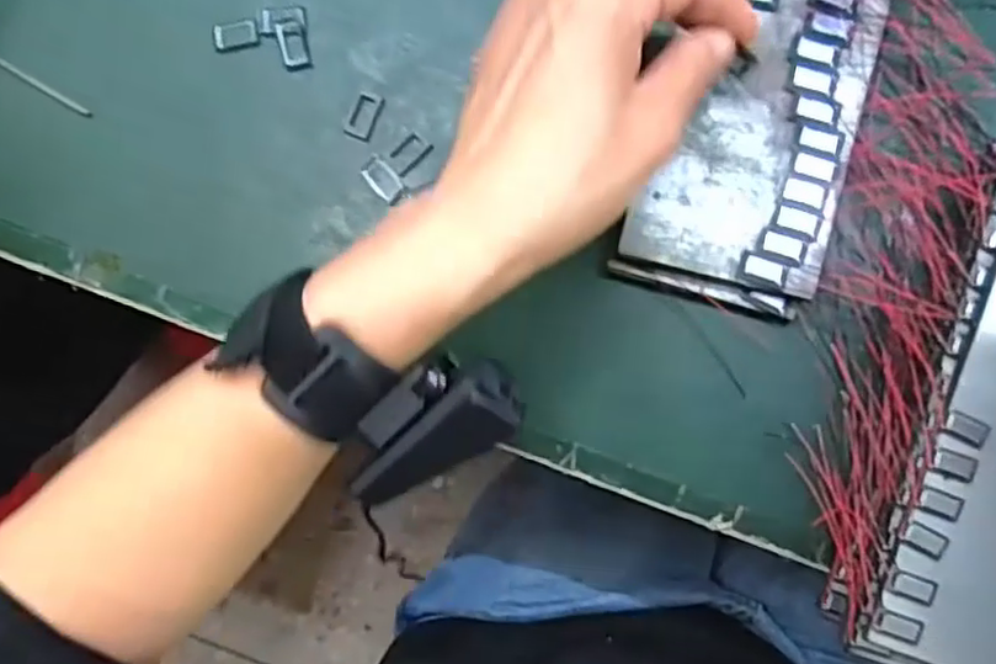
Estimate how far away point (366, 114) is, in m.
0.337
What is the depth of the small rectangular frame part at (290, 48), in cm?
34.2
